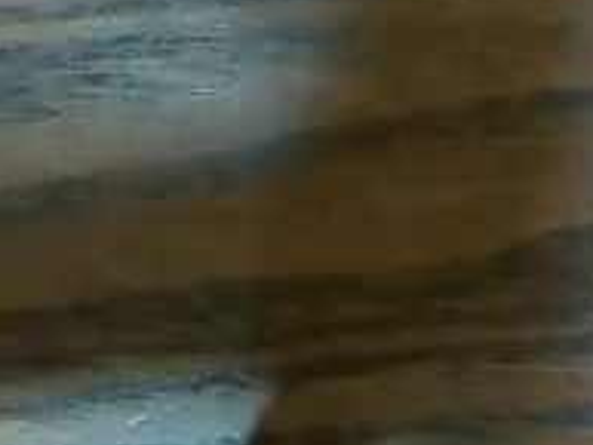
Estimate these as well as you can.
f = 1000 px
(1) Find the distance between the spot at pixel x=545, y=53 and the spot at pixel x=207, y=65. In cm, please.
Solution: approximately 2.7 cm
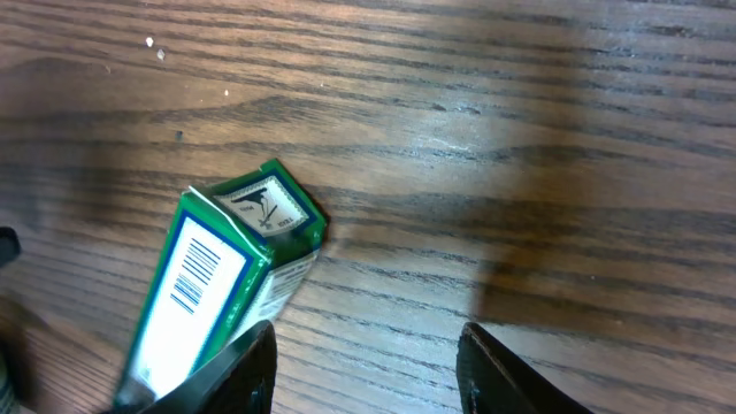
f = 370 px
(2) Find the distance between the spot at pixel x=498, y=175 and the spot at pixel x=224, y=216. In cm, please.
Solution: approximately 6.6 cm
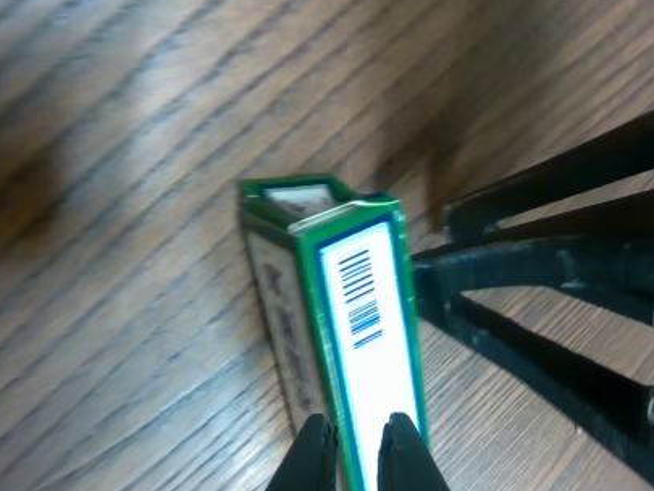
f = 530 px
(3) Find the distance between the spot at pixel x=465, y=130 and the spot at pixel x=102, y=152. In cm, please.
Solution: approximately 10.0 cm
